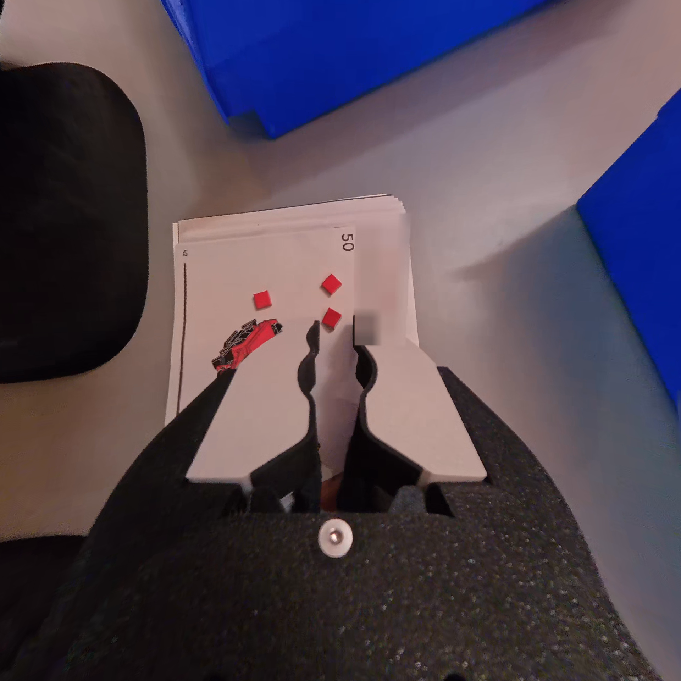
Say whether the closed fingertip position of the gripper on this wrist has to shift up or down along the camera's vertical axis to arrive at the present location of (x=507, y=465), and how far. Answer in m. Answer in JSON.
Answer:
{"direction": "down", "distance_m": 0.038}

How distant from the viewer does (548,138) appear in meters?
0.16

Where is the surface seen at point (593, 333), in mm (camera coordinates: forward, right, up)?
(146, 129, 4)

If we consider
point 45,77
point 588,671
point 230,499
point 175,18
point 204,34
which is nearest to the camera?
point 588,671

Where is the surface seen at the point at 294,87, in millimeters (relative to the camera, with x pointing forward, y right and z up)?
(143, -23, 127)

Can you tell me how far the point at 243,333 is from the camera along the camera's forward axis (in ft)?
0.50

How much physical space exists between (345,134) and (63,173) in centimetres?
15.6

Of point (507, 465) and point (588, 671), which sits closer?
point (588, 671)

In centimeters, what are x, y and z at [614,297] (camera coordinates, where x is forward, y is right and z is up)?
(14.8, 14.2, 2.2)

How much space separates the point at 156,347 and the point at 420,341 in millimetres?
143

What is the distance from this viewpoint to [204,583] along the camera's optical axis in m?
0.04

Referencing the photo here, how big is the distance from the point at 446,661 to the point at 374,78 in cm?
22.7

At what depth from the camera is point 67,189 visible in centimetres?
15.2

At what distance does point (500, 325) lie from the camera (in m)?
0.15

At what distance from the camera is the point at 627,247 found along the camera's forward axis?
13.1 centimetres

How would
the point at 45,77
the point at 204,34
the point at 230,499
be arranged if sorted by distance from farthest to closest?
1. the point at 45,77
2. the point at 204,34
3. the point at 230,499

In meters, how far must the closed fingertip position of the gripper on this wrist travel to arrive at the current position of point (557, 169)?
0.15

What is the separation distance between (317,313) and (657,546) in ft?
0.63

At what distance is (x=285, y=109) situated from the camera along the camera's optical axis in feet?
0.50

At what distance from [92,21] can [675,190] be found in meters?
0.34

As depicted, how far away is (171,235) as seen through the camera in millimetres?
166

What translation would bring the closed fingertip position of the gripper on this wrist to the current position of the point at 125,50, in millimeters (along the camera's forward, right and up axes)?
(41, -138, 178)

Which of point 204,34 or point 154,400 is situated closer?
point 204,34

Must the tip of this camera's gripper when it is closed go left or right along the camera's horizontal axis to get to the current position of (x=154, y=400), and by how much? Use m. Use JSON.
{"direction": "left", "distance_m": 0.098}

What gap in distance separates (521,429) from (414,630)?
0.13 metres

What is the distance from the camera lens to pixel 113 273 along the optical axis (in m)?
0.15

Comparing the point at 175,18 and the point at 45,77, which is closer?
the point at 175,18
